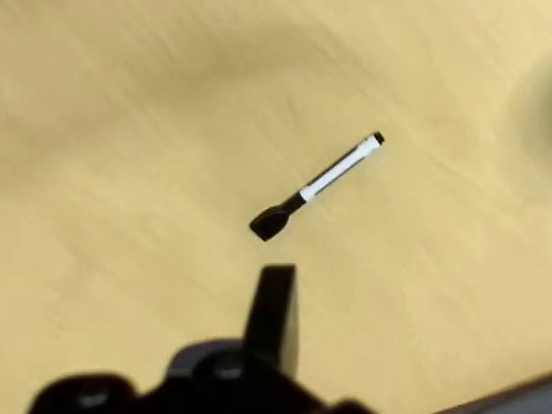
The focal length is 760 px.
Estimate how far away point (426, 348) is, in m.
0.70
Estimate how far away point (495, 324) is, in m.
0.70
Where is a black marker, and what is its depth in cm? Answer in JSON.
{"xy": [336, 171], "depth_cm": 56.9}
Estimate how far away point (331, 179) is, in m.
0.57
